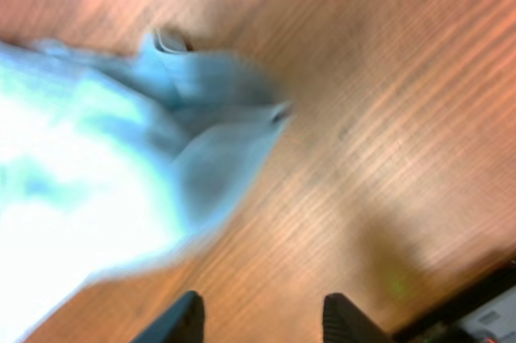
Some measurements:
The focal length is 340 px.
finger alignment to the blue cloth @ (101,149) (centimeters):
10 left, 0 up
